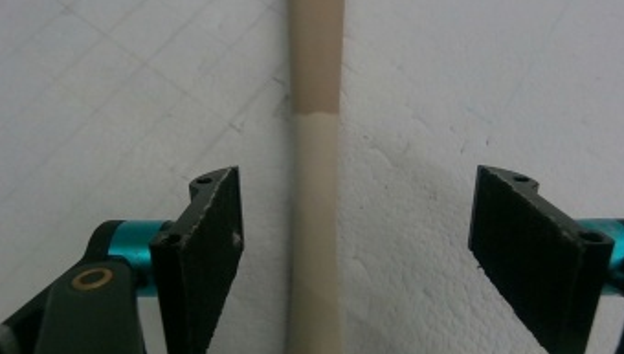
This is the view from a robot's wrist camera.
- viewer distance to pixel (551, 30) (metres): 0.16
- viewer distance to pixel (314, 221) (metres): 0.12
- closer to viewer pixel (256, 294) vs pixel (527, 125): pixel (256, 294)
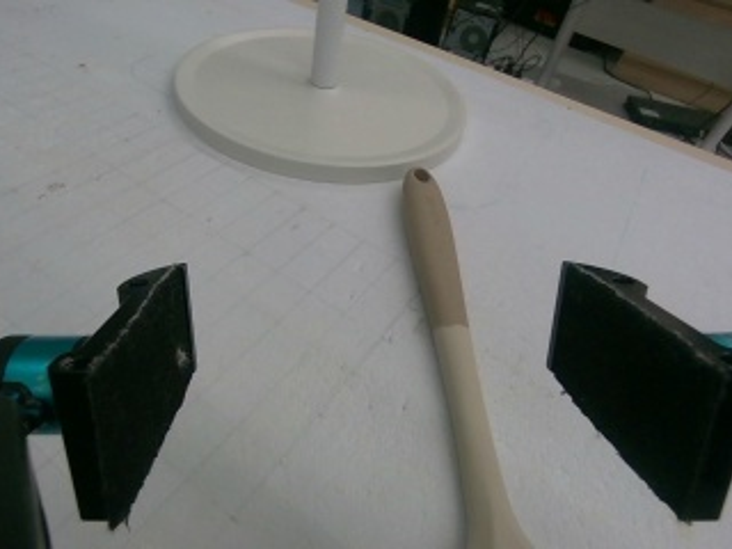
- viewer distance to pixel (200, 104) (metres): 0.30
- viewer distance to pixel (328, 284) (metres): 0.23
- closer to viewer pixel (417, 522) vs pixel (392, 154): pixel (417, 522)
